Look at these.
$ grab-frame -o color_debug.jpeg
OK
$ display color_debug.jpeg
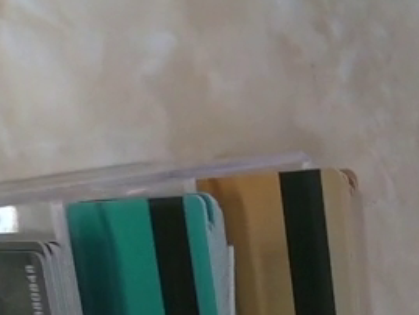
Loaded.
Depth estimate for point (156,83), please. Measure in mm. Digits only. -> 216
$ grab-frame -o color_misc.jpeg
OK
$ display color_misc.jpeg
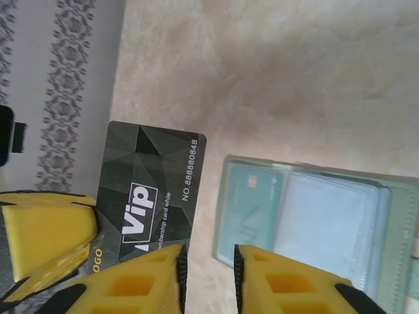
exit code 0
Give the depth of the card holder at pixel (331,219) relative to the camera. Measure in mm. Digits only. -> 172
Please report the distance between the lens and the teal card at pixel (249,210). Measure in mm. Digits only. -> 227
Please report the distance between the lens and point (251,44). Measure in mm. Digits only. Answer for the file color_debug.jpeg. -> 234
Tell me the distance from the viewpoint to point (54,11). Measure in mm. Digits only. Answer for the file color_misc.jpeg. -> 512
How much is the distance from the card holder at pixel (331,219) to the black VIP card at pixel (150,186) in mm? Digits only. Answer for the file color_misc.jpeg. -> 124
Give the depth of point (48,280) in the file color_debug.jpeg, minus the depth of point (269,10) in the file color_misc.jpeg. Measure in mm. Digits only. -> -92
